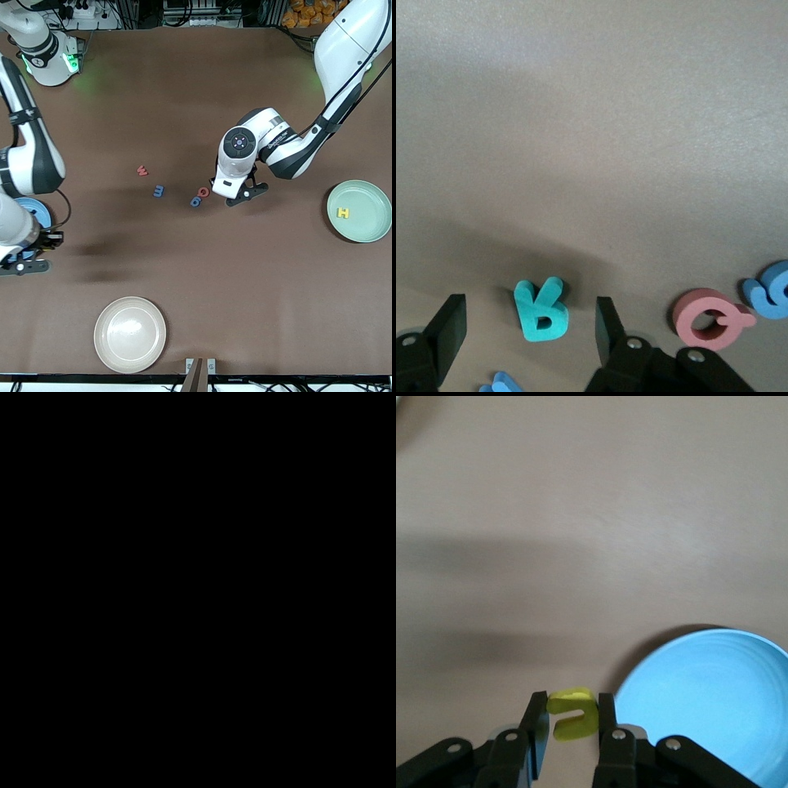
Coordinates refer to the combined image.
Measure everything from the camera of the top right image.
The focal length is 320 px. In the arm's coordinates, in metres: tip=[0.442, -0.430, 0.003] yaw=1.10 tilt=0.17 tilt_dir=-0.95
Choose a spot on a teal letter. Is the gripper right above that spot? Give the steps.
Teal letter: at (542, 309)
Spot straight below the gripper: (531, 316)
Error right in the image: about 0.006 m
Error up in the image: about 0.004 m
Image right, in the arm's axes = (cos(yaw), sin(yaw)) = (cos(1.10), sin(1.10)) = (0.454, 0.891)
Image up, in the arm's axes = (-sin(yaw), cos(yaw)) = (-0.891, 0.454)
Move = error right * image right + error up * image up = 0.006 * (0.454, 0.891) + 0.004 * (-0.891, 0.454) = (-0.001, 0.007) m
Goal = tip + move = (0.442, -0.430) + (-0.001, 0.007) = (0.441, -0.423) m
Distance to move = sqrt((-0.001)^2 + 0.007^2) = 0.007 m
Lined up (within 0.02 m)? 0.007 < 0.02, so yes
